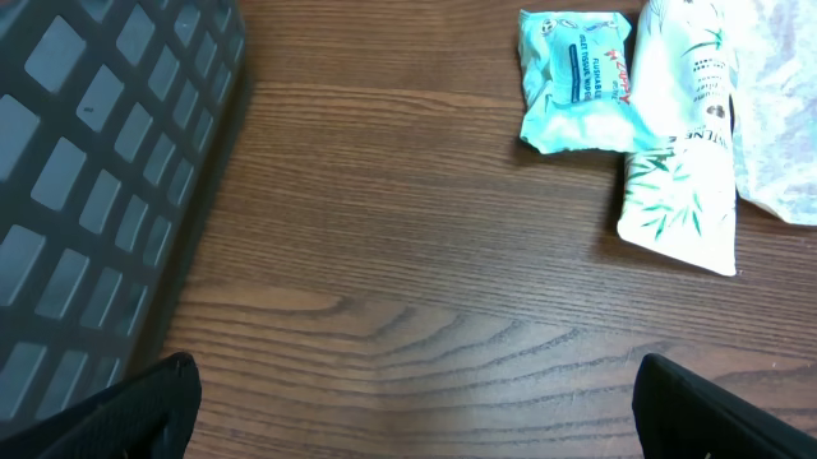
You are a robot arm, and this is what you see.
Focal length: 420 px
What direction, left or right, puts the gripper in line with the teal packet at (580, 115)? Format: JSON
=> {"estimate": "right"}
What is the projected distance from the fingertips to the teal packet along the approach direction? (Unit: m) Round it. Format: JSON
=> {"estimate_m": 0.18}
